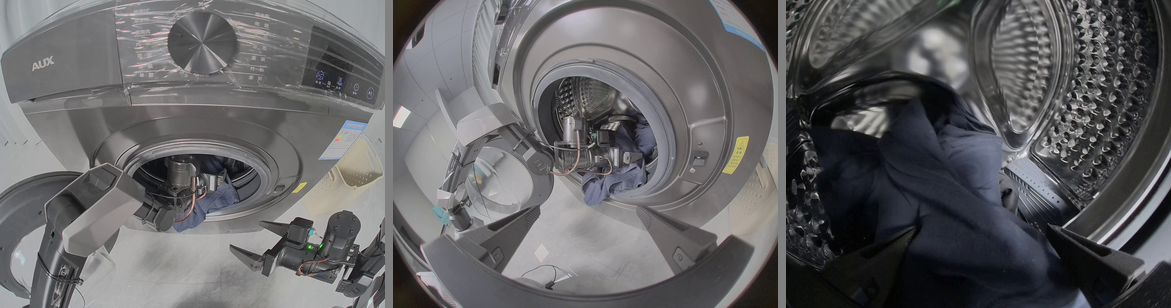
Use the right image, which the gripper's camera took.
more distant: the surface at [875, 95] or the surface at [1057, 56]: the surface at [1057, 56]
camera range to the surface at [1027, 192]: 204 millimetres
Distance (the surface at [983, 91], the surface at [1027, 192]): 177 millimetres
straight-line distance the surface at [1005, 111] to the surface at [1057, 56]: 177 millimetres
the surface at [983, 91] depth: 182 millimetres
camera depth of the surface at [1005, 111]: 226 millimetres
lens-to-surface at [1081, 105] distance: 200 millimetres
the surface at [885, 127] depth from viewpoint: 174 millimetres
